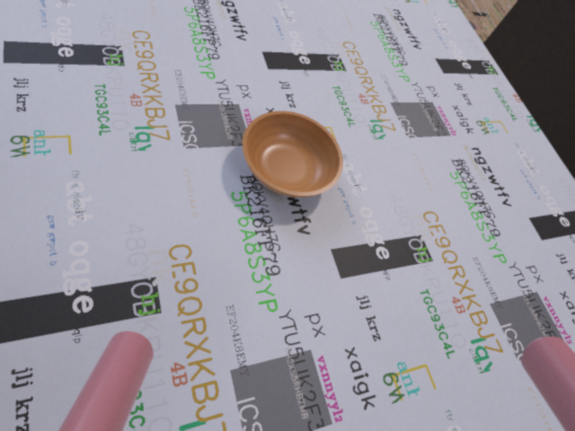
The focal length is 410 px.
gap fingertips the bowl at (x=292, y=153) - 0.23 m
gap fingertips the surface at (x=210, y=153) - 0.22 m
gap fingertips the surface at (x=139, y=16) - 0.36 m
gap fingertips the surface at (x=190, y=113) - 0.26 m
